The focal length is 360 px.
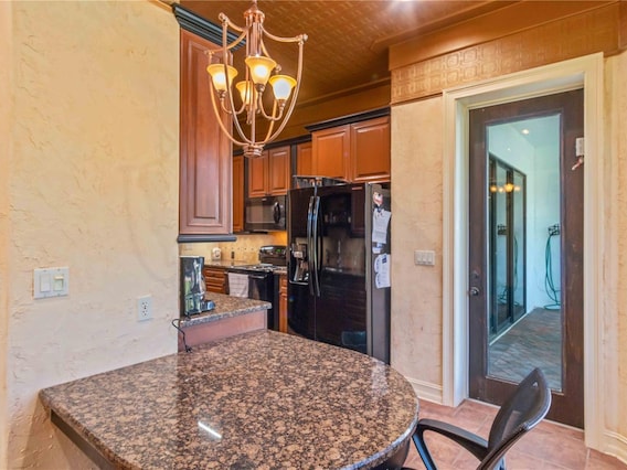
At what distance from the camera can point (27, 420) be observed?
1332mm

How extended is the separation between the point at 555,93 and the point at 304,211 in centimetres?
212

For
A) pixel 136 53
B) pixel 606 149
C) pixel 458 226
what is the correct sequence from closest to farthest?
1. pixel 136 53
2. pixel 606 149
3. pixel 458 226

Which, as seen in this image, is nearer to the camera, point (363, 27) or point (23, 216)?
point (23, 216)

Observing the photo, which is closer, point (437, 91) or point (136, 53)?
point (136, 53)

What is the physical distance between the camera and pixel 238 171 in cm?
511

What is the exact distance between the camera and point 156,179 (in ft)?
5.60

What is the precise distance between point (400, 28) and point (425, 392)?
9.51 feet

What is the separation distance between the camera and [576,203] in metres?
2.45

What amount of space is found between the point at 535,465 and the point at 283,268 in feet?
9.35

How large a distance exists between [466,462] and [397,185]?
78.8 inches

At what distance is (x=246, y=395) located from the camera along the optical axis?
4.16 feet

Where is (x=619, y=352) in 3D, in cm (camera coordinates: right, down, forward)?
(185, 71, 219)

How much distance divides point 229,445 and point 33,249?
3.37 ft

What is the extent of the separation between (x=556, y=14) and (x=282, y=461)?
298 cm

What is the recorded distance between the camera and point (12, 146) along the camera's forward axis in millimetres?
1305

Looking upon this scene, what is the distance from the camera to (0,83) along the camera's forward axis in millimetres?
1304

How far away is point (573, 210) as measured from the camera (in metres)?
2.47

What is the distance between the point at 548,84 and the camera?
8.07 ft

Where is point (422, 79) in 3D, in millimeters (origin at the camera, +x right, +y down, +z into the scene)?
(883, -1259, 2951)

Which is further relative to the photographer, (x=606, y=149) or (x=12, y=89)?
(x=606, y=149)

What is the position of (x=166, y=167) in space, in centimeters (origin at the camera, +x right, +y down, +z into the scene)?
(-70, -32, 174)

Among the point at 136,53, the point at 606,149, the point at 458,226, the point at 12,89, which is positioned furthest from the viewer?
the point at 458,226
